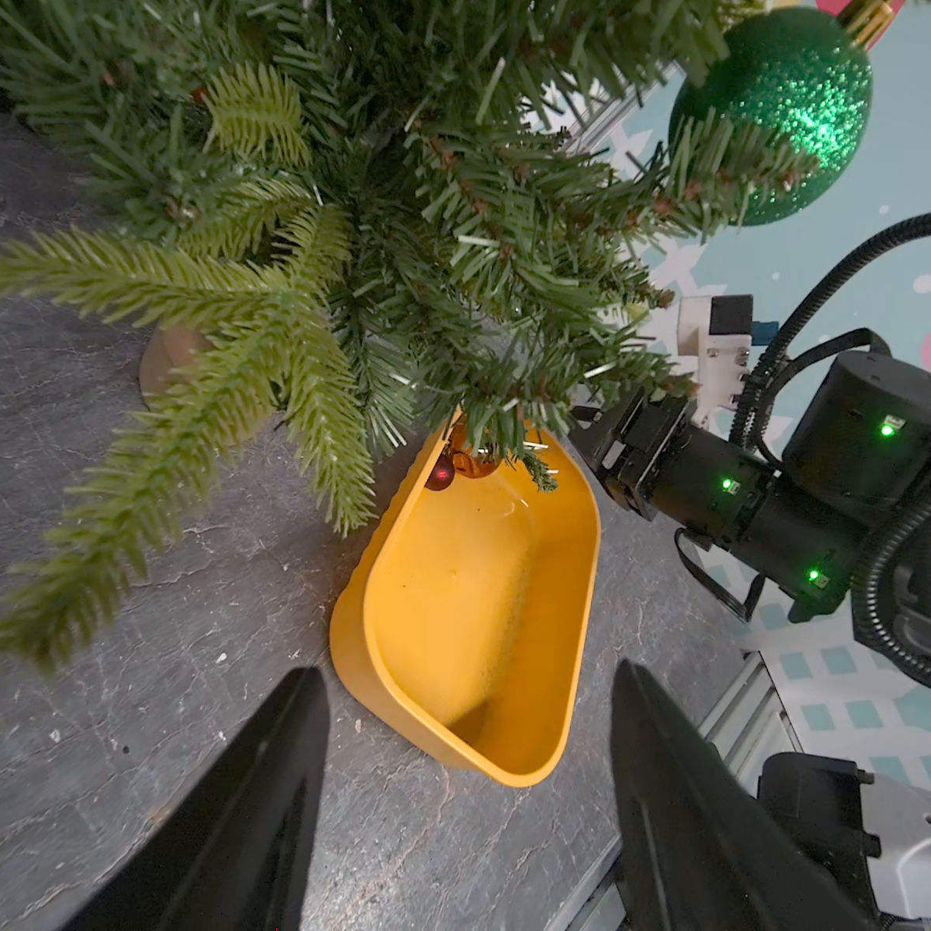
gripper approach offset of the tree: 119 millimeters
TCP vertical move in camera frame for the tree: up
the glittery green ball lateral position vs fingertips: right by 93 millimeters
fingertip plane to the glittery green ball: 112 millimeters
